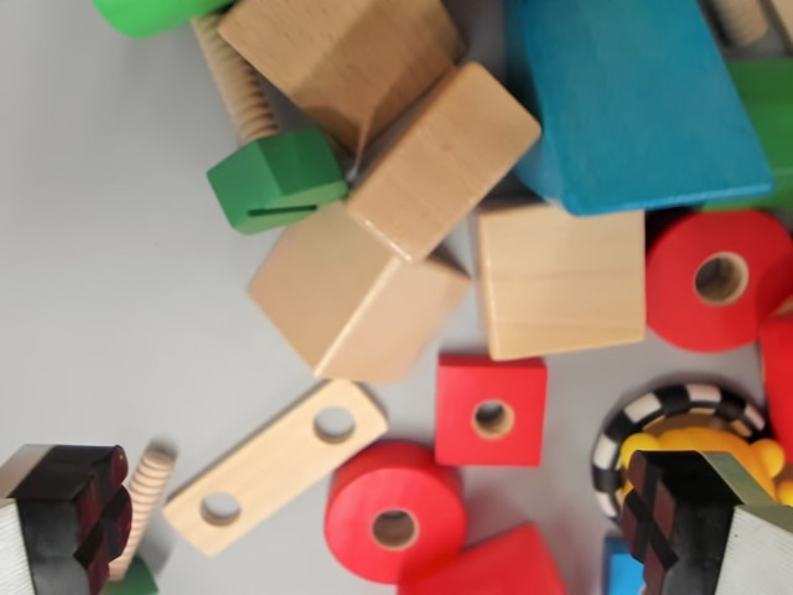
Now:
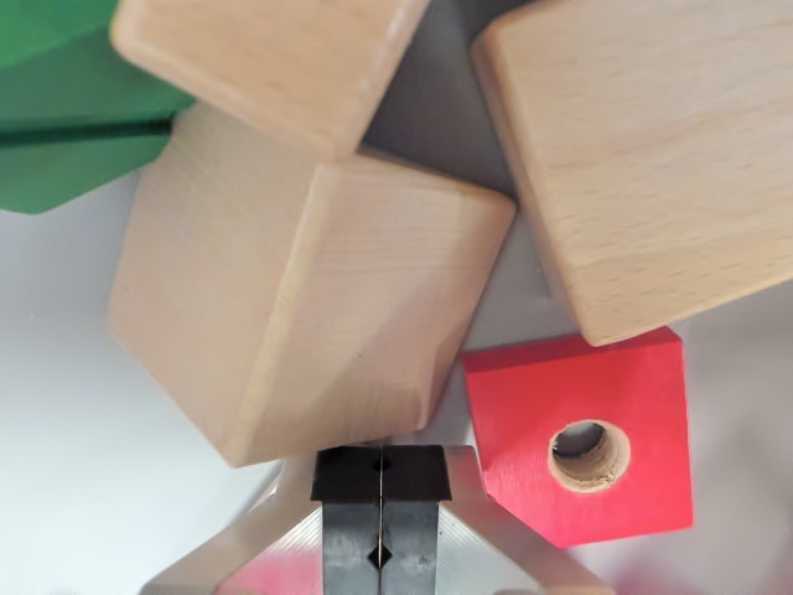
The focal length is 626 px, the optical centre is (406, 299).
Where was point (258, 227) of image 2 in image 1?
[355, 274]
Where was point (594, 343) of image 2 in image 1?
[500, 360]
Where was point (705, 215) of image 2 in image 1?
[561, 311]
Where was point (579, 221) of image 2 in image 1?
[503, 302]
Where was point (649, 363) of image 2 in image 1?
[529, 377]
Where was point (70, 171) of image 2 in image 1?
[270, 228]
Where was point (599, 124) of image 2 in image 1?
[519, 261]
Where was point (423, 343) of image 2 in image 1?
[416, 343]
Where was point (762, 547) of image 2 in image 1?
[578, 494]
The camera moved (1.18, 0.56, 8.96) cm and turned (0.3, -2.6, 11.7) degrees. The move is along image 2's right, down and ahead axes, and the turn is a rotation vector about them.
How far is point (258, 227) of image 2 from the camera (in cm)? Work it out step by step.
In image 1: (355, 274)
Lens distortion: small
With the camera's turn undone = (355, 274) rotated by (-0.3, 2.6, -11.7) degrees = (380, 285)
Parallax in x = 380 - 258 = 122 px
Pixels from centre = 380 - 406 = -26 px
Depth = (focal length * move right - pixels from centre * move ahead) / parallax = (626 * 1.18 - (-26) * 8.96) / 122 = (738.68 - (-232.96)) / 122 = 971.64 / 122 = 8.0 cm
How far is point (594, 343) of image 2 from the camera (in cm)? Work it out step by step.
In image 1: (500, 360)
Lens distortion: small
With the camera's turn undone = (500, 360) rotated by (-0.3, 2.6, -11.7) degrees = (540, 340)
Parallax in x = 540 - 594 = -54 px
Pixels from centre = 540 - 406 = 134 px
Depth = (focal length * move right - pixels from centre * move ahead) / parallax = (626 * 1.18 - 134 * 8.96) / (-54) = (738.68 - 1200.64) / (-54) = -461.96 / (-54) = 8.6 cm
